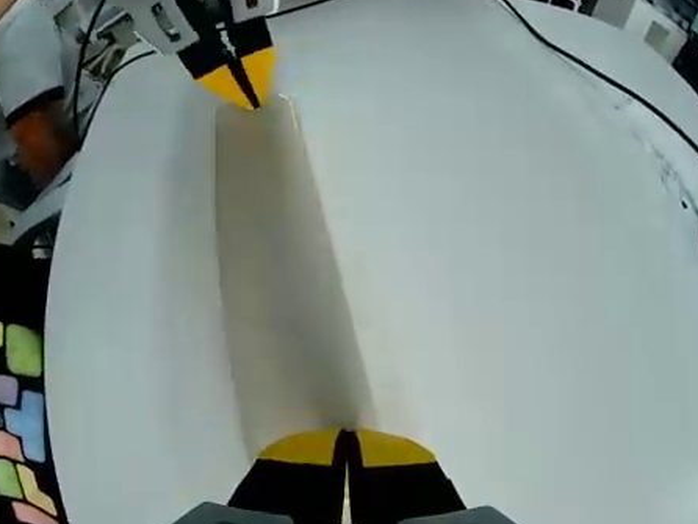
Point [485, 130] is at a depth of 8.8 in.
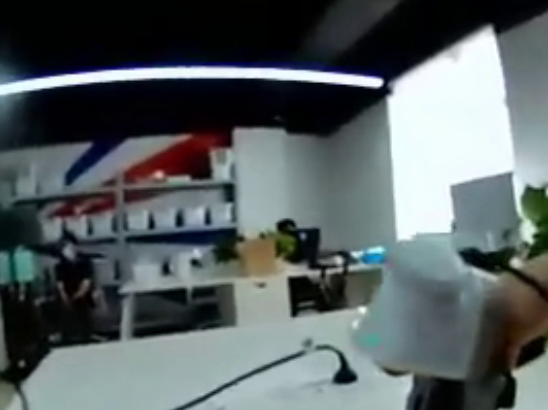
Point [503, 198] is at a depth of 102.7 in.
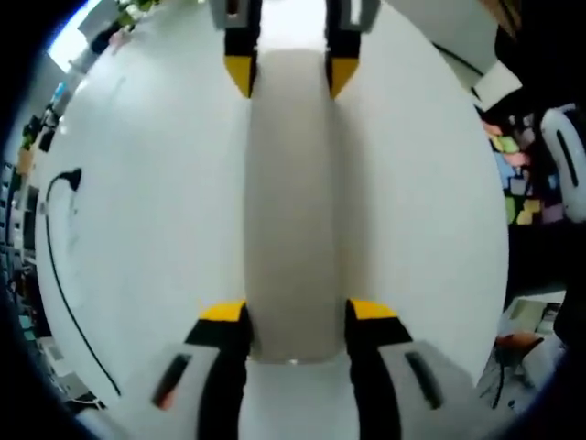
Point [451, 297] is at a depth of 4.8 in.
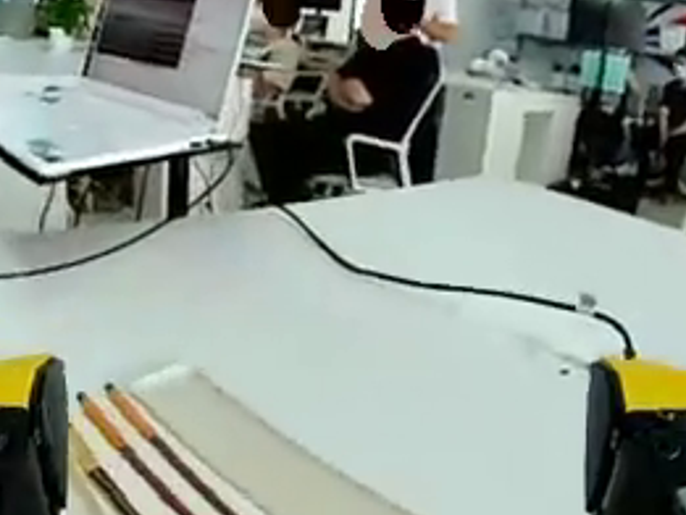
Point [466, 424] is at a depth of 15.6 in.
